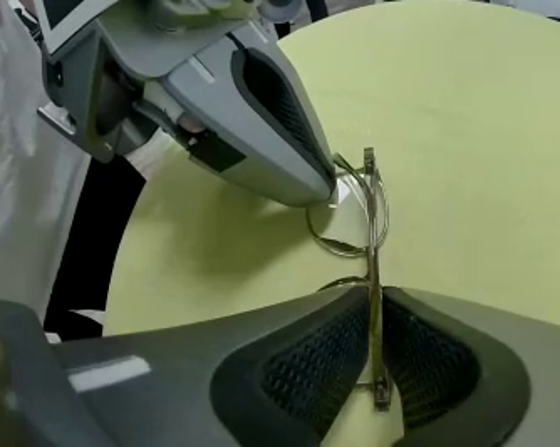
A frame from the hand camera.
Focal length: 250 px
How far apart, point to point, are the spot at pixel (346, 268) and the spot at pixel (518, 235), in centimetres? 11.9
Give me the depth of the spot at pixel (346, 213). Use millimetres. 164
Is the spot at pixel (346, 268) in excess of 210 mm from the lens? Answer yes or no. No.
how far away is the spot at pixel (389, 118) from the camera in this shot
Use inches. 7.6
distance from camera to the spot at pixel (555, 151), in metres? 0.129
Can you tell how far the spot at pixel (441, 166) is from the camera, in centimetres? 15.8
